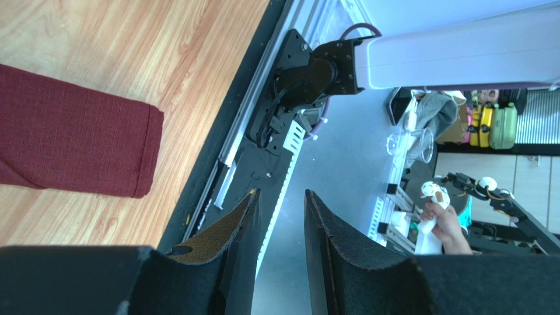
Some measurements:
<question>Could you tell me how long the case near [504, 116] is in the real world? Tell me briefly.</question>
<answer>49 cm end to end.</answer>
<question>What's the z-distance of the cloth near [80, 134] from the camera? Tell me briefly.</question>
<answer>Its depth is about 24 cm.</answer>
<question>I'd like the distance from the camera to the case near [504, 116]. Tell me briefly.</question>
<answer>Somewhere near 335 cm.</answer>
